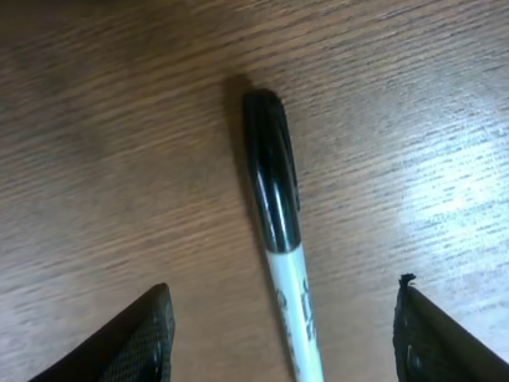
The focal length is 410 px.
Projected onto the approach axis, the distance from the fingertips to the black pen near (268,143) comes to 3.6 cm.
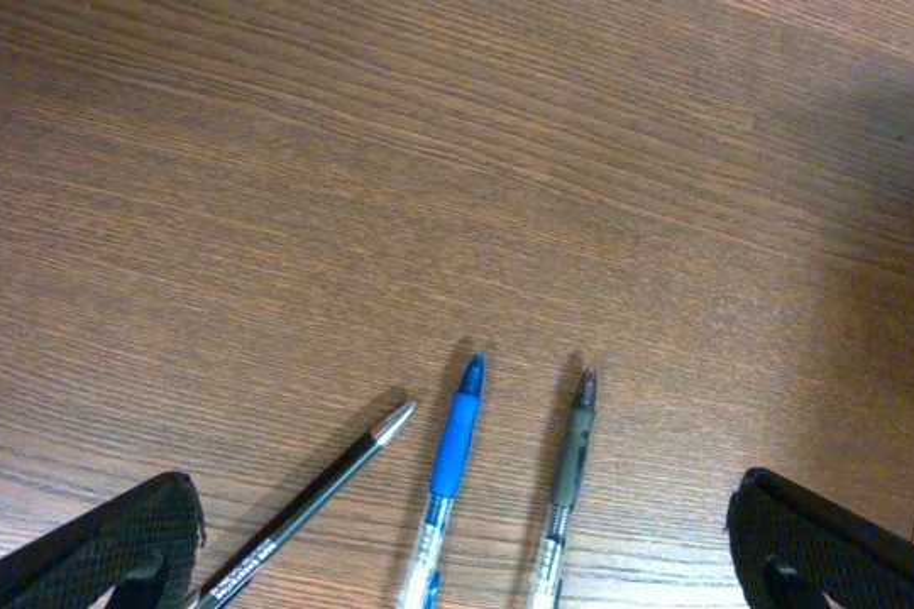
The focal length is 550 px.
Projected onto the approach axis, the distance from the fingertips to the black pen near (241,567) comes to 7.1 cm.
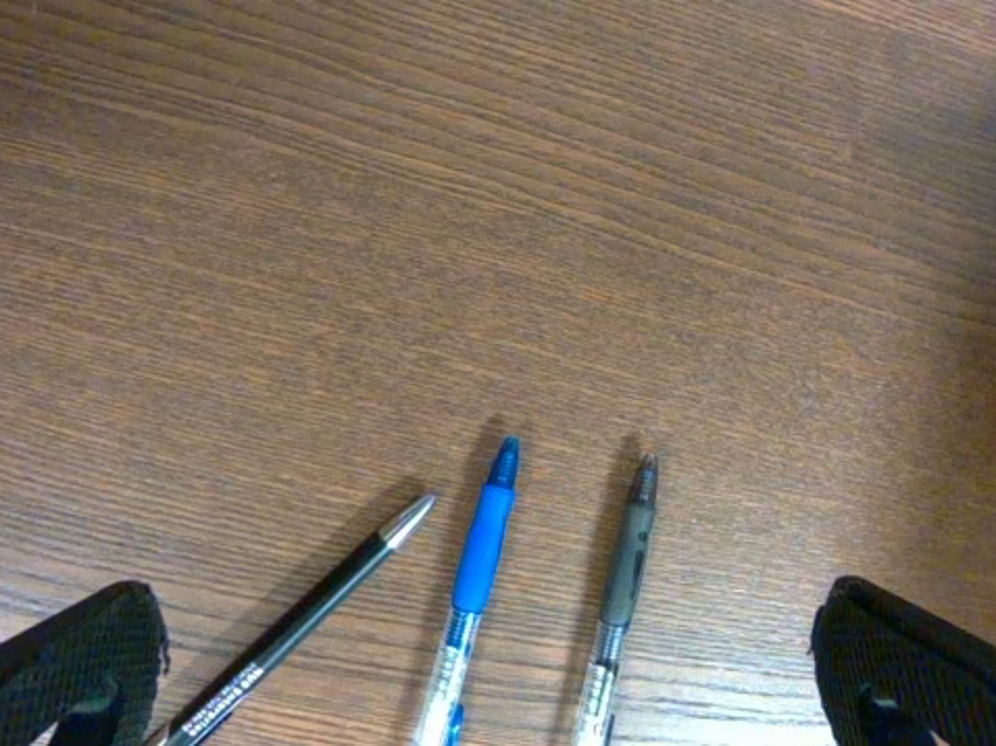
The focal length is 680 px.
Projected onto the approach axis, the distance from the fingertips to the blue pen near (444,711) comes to 7.7 cm.
